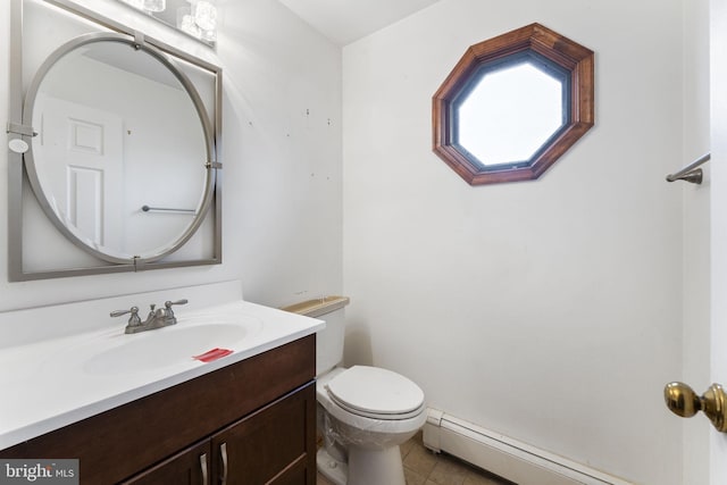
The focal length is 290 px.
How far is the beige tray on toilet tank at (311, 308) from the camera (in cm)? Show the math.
Edges: (289, 312), (348, 297)
Real span ≈ 31.6 cm
Span in pixels = sqrt((348 - 289)^2 + (312 - 297)^2) = 61 px
Distance from the camera = focal length * real span / span in pixels = 290 * 31.6 / 61 = 150.2 cm
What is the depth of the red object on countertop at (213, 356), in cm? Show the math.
Edges: (197, 360), (229, 349)
Real span ≈ 8.9 cm
Span in pixels = sqrt((229 - 197)^2 + (360 - 349)^2) = 34 px
Distance from the camera = focal length * real span / span in pixels = 290 * 8.9 / 34 = 75.9 cm
